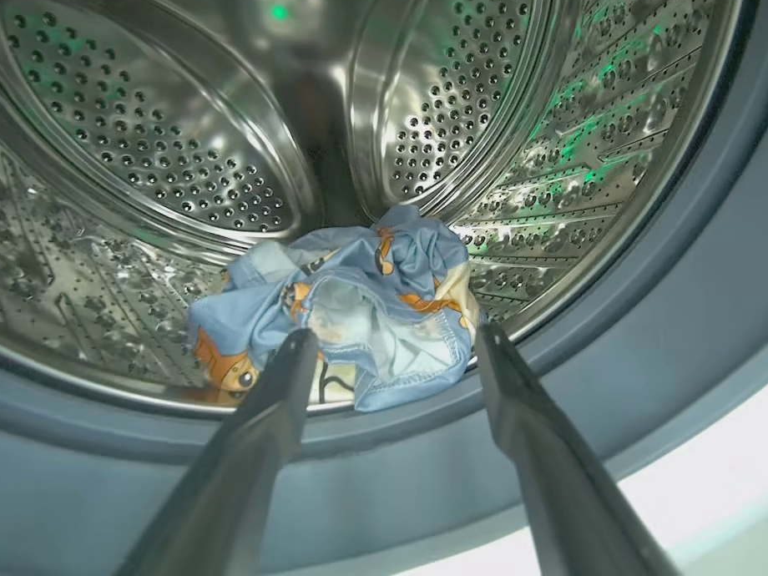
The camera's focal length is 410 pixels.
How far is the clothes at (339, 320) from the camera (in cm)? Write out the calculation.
Actual size ≈ 14.6 cm
Edges: (199, 359), (469, 286)
Apparent size = √((469 - 199)² + (359 - 286)²) = 280 px
Distance = focal length × actual size / apparent size = 410 × 14.6 / 280 = 21.4 cm
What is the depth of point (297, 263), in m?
0.22
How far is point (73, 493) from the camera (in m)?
0.13
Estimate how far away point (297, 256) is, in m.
0.22
